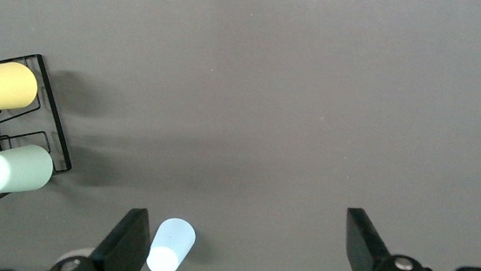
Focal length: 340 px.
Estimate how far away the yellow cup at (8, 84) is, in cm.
53.6
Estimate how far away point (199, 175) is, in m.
0.644
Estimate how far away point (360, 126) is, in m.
0.615
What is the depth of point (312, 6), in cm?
57.9
